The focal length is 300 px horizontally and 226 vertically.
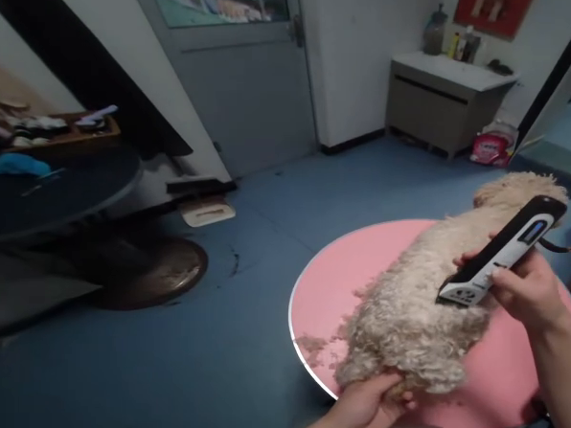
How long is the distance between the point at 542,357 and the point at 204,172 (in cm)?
211.2

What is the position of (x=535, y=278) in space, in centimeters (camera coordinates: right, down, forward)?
(23.7, 7.7, 22.6)

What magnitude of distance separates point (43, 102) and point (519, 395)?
188.1 centimetres

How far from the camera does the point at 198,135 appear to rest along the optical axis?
2.039m

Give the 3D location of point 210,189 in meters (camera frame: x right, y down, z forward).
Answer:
(-0.449, -0.189, 2.348)

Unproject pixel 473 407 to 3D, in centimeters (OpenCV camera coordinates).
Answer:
(34.2, 49.2, 42.7)

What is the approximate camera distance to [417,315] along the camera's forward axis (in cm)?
27.8

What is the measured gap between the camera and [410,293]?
30.4cm

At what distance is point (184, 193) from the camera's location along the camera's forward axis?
7.455 ft

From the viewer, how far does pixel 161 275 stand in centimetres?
187.1

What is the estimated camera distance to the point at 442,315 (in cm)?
27.5

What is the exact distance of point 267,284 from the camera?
5.968 ft

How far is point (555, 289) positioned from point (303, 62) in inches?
87.75

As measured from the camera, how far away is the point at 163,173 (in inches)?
79.93

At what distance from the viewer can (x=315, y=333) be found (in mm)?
630

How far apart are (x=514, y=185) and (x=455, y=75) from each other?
1.986 meters

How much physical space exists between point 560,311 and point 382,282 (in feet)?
0.666
